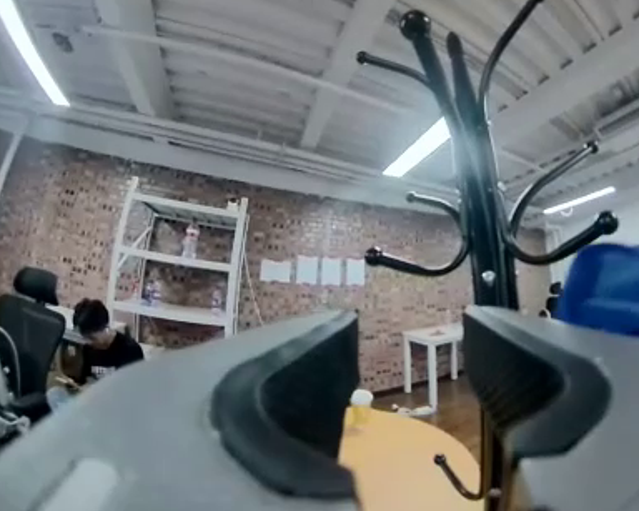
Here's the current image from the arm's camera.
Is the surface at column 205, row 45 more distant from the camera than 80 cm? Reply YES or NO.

YES.

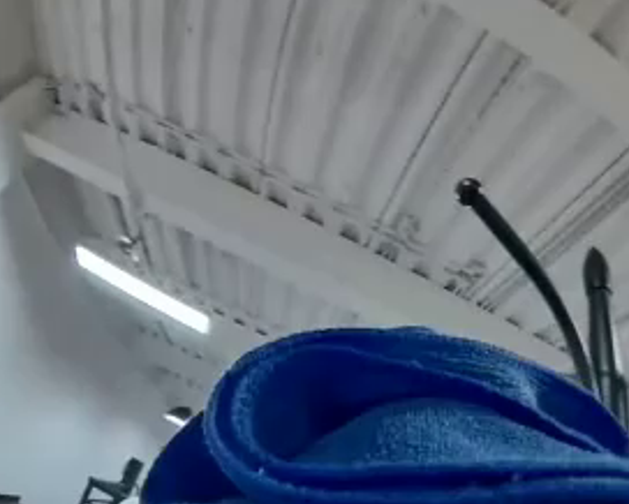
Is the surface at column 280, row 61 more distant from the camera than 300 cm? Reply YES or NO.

NO.

